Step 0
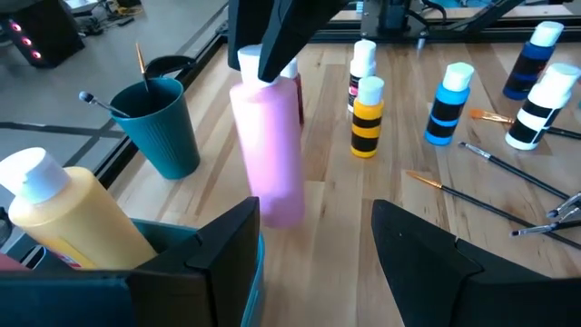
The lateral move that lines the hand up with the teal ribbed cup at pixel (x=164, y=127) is 14.8 centimetres to the left.
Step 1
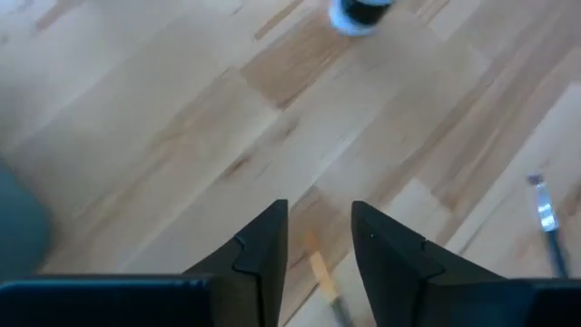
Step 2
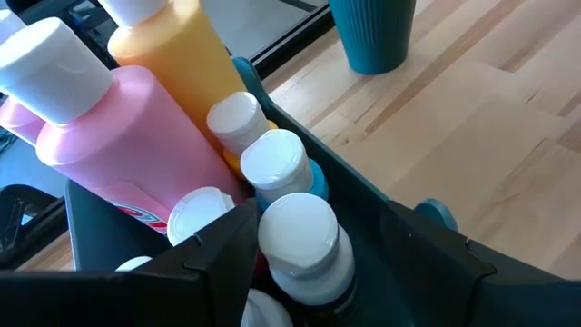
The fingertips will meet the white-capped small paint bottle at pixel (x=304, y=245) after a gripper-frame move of 0.6 centimetres to the left, 0.1 centimetres down and 1.7 centimetres back.
